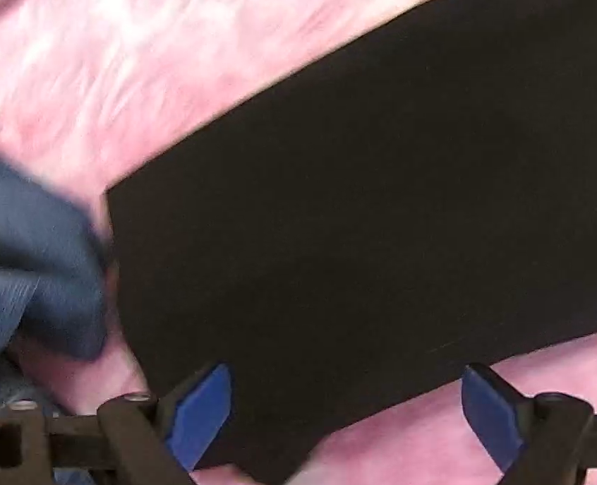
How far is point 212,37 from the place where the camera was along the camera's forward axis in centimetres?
35.4

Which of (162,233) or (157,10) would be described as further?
(157,10)

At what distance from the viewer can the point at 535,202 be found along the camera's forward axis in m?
0.218

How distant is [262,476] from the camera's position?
22.8 centimetres

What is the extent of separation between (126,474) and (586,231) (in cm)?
20.8

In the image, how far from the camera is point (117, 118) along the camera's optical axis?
0.361 m

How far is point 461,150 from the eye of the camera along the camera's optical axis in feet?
0.776

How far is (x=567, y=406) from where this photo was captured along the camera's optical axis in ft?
0.269

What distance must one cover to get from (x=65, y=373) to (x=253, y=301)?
143 mm

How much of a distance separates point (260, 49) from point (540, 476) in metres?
0.319

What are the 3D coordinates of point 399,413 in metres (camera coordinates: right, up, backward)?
(0.043, -0.074, -0.220)

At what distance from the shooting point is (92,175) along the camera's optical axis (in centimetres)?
35.2

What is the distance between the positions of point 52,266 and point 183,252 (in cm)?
7.5

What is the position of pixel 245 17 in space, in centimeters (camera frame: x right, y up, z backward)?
(-3.9, 15.7, -34.9)

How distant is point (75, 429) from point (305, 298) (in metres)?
0.165

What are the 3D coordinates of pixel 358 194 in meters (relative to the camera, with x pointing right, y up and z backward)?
(0.028, 0.023, -0.248)

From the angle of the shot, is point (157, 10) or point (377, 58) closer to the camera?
point (377, 58)

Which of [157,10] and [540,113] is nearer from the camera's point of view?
[540,113]

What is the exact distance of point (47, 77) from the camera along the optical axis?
41.8cm

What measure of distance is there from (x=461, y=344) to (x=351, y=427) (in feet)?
0.202

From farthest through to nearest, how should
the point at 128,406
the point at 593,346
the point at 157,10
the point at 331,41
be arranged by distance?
the point at 157,10
the point at 331,41
the point at 593,346
the point at 128,406

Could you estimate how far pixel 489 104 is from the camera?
23.8cm

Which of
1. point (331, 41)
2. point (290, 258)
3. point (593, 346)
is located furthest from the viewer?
point (331, 41)
